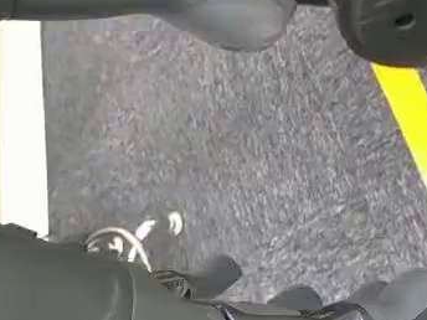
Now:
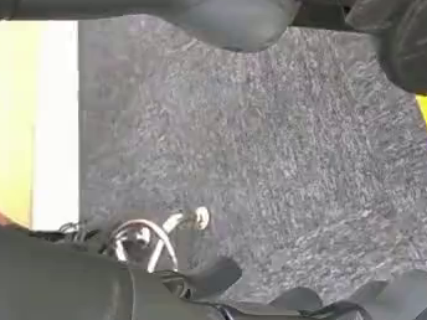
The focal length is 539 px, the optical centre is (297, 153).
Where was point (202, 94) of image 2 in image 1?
[171, 99]
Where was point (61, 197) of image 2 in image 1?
[31, 211]
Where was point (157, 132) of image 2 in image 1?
[126, 139]
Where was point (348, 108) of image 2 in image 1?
[317, 105]
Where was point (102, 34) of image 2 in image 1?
[66, 43]
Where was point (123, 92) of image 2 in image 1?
[90, 101]
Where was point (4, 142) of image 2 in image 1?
out of view
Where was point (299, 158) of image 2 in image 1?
[271, 157]
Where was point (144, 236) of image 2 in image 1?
[117, 245]
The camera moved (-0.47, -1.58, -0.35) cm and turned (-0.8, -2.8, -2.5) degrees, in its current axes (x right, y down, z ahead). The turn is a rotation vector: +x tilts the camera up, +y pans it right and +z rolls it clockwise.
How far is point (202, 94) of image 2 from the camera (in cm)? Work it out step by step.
In image 1: (171, 99)
Lens distortion: small
Without the rotation = (171, 99) rotated by (0.8, 2.8, 2.5) degrees = (201, 87)
Disparity in y = 87 - 94 = -7 px, too small to triangulate
Depth ~ 118.5 cm
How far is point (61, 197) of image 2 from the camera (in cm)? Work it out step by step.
In image 1: (31, 211)
Lens distortion: small
Without the rotation = (31, 211) rotated by (0.8, 2.8, 2.5) degrees = (61, 191)
Disparity in y = 191 - 197 = -6 px, too small to triangulate
Depth ~ 141.4 cm
